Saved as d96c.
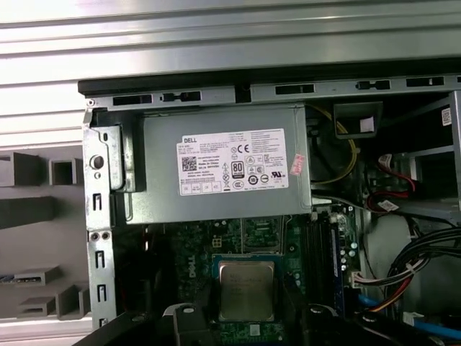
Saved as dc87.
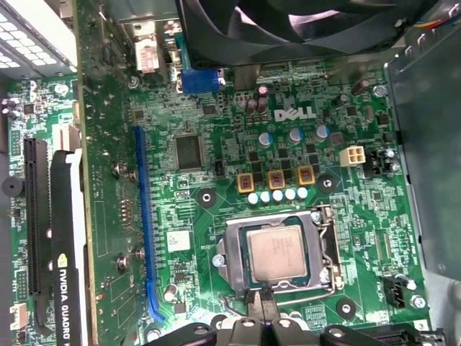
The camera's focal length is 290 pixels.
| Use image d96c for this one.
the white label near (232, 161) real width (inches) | 1.7 |
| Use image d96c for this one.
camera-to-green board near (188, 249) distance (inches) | 13.5 |
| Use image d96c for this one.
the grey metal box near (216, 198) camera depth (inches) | 8.0 |
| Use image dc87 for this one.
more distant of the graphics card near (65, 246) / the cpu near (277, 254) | cpu |
